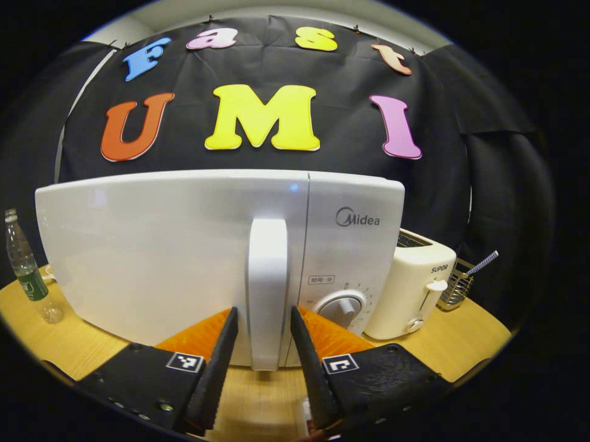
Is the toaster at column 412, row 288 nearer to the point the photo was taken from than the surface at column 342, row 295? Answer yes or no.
No.
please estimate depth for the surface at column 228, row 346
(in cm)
9.1 centimetres.
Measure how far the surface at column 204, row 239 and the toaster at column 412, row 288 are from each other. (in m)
0.221 metres.
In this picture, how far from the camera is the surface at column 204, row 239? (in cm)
11.8 centimetres.
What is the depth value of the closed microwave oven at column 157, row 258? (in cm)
11.6 centimetres.
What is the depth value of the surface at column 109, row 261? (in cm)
11.0 centimetres.
